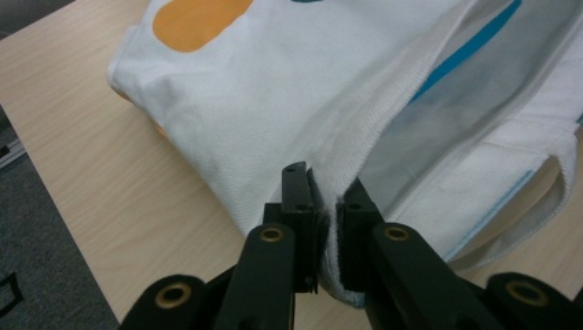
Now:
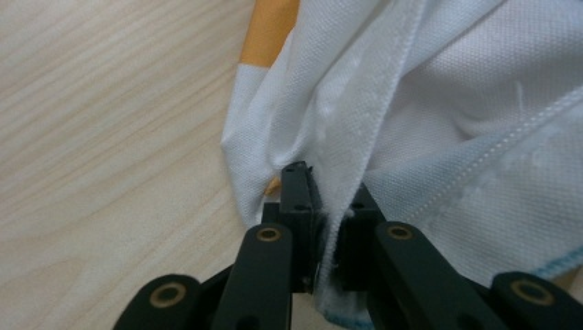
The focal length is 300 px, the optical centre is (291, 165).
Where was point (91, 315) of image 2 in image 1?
[198, 239]
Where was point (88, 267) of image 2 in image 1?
[194, 219]
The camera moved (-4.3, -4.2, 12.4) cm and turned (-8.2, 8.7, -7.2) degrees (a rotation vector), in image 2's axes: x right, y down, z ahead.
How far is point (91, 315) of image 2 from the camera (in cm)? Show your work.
In image 1: (198, 239)
Lens distortion: small
Without the rotation = (198, 239) rotated by (8.2, -8.7, 7.2) degrees = (142, 182)
Shift in y = 182 - 315 = -133 px
Pixels from centre = 182 - 165 = 17 px
Depth = (focal length * move down - pixels from centre * move ahead) / shift = (300 * (-4.2) - 17 * 12.4) / (-133) = (-1260 - 210.8) / (-133) = -1470.8 / (-133) = 11.1 cm
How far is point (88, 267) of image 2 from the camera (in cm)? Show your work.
In image 1: (194, 219)
Lens distortion: small
Without the rotation = (194, 219) rotated by (8.2, -8.7, 7.2) degrees = (139, 161)
Shift in y = 161 - 267 = -106 px
Pixels from centre = 161 - 165 = -4 px
Depth = (focal length * move down - pixels from centre * move ahead) / shift = (300 * (-4.2) - (-4) * 12.4) / (-106) = (-1260 - (-49.6)) / (-106) = -1210.4 / (-106) = 11.4 cm
